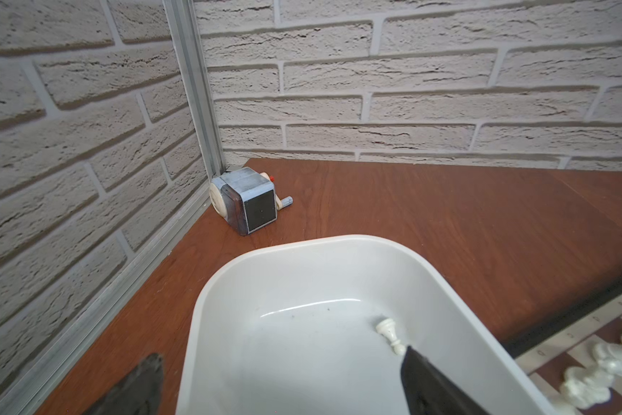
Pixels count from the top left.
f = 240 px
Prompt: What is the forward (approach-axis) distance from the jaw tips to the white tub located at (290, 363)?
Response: 61 mm.

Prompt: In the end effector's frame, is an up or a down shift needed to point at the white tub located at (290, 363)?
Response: Down.

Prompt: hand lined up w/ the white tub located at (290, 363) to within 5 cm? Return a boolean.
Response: False

